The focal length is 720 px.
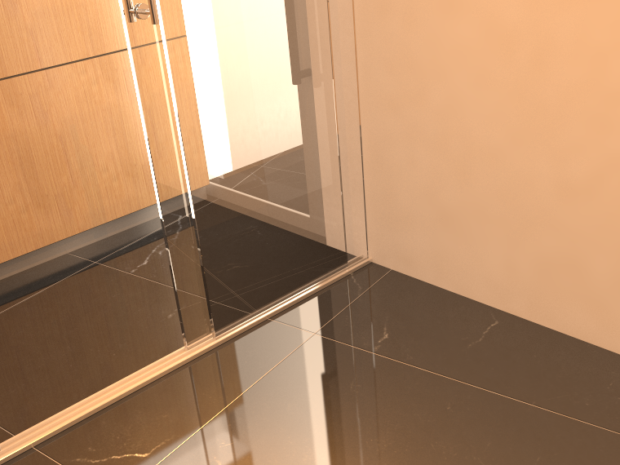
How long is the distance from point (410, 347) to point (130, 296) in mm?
1288

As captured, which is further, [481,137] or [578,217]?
[481,137]

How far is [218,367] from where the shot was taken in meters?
2.63

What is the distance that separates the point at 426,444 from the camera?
2.19m

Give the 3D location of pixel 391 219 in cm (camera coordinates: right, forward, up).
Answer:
(34, 310, 5)

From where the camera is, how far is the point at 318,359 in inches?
104

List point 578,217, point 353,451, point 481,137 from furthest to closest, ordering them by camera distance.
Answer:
point 481,137, point 578,217, point 353,451

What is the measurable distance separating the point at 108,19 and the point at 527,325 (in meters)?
2.35

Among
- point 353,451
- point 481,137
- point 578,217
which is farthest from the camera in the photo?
point 481,137

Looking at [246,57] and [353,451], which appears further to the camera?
[246,57]

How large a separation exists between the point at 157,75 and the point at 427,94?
101 centimetres

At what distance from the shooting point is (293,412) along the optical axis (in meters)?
2.37

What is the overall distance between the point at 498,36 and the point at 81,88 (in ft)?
6.53

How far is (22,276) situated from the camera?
3459mm

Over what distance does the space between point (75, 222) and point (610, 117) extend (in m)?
2.50

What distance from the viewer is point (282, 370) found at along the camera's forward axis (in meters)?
2.58

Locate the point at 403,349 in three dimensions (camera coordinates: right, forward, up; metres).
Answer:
(0.34, 2.64, -0.43)

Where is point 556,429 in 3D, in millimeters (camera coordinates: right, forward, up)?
(737, 2204, -590)

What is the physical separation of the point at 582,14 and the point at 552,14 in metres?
0.09

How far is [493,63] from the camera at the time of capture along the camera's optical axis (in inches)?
97.6

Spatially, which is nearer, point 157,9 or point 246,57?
point 157,9

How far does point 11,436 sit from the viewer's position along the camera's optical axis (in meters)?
2.36

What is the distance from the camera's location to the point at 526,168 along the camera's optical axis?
8.30 feet
